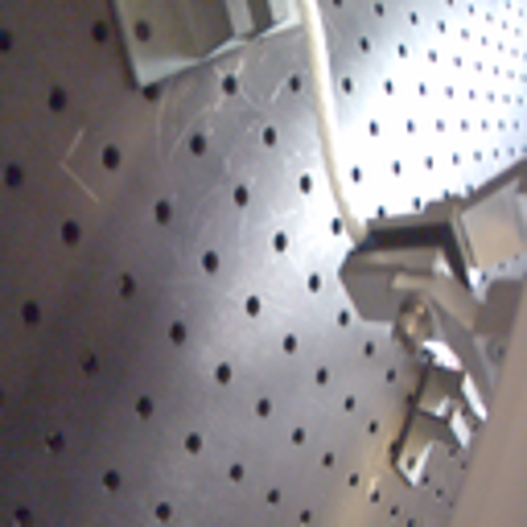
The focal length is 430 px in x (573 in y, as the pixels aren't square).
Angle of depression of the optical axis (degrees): 54
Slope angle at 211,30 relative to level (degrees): 90
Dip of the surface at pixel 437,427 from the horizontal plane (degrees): 86
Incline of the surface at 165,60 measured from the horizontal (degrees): 1
